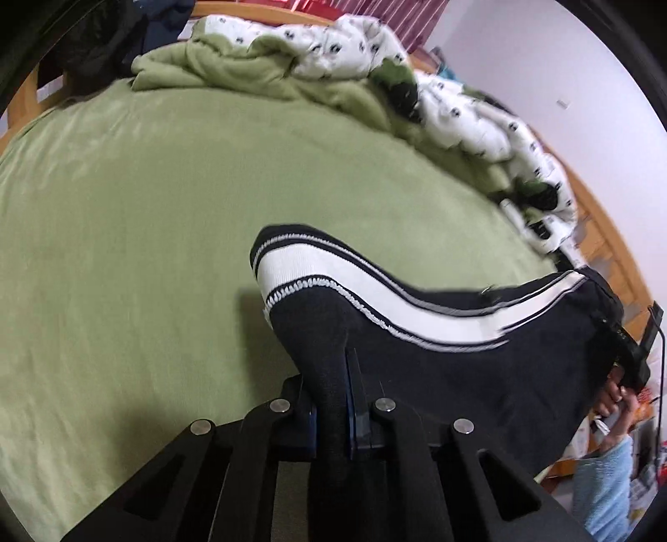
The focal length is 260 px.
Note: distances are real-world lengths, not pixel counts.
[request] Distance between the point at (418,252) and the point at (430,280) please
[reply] About 0.044 meters apart.
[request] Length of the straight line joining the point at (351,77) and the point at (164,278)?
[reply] My estimate is 0.619 meters.
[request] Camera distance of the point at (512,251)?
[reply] Roughly 0.520 meters.
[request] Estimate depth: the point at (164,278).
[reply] Maybe 0.175 meters.
